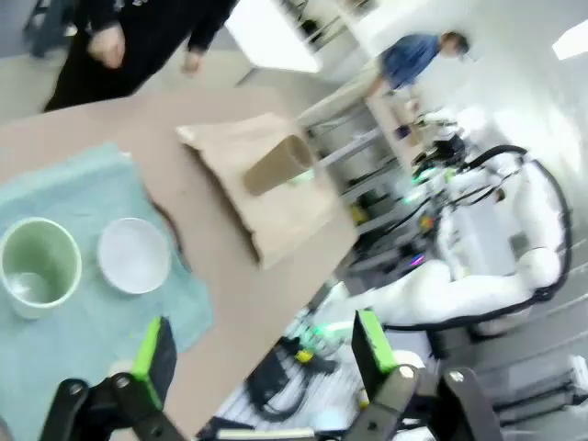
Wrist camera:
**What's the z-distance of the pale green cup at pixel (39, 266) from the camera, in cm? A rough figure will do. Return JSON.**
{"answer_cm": 35}

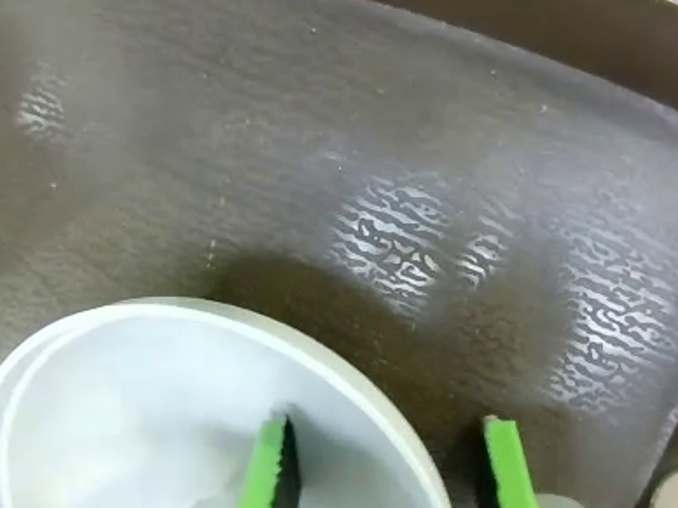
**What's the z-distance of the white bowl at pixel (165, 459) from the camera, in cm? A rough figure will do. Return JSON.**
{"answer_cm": 16}

